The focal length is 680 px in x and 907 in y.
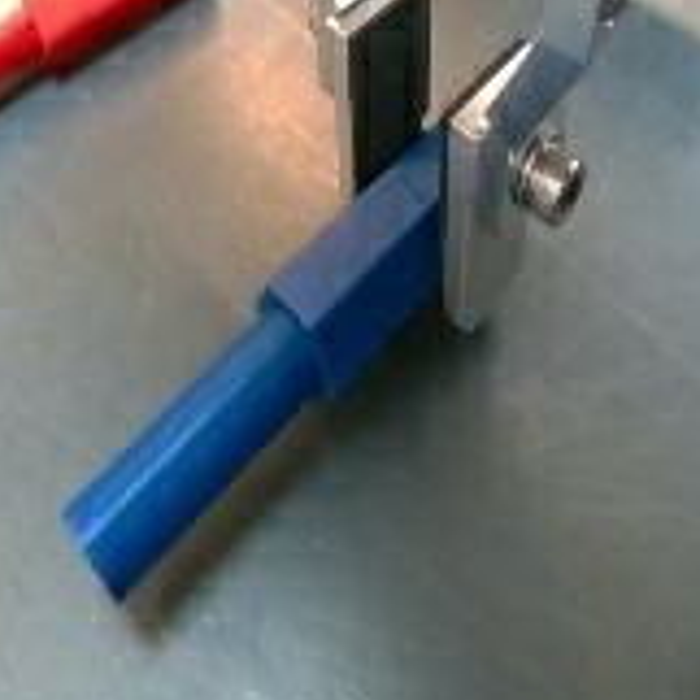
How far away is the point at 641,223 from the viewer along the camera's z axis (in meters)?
0.165

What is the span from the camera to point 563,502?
132mm

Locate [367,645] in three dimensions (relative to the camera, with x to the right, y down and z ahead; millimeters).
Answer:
(3, 40, 121)

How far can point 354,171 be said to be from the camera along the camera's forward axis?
0.157m

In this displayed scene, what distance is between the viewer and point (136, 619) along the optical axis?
12.4 cm

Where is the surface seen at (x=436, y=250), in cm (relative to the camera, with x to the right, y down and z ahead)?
(1.9, -1.7, 15.0)

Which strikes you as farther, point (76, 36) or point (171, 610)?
point (76, 36)

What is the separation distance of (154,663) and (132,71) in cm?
12.6

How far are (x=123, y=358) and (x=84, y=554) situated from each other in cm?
3.5

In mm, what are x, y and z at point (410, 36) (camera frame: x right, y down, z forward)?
(13, -51, 147)

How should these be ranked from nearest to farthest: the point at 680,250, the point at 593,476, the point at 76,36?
1. the point at 593,476
2. the point at 680,250
3. the point at 76,36

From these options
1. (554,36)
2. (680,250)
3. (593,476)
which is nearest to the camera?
(554,36)

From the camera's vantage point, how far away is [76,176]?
176mm

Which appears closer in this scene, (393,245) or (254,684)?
(254,684)

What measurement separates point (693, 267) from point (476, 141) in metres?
0.073

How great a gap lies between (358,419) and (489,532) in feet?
0.105

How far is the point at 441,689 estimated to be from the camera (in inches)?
4.61

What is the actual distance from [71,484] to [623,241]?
0.131 meters

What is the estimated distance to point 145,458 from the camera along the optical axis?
0.429 feet

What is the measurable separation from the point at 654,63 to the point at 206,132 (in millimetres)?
128

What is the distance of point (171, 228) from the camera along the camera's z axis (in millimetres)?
167

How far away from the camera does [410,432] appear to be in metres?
0.140

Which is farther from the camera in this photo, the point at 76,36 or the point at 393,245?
the point at 76,36
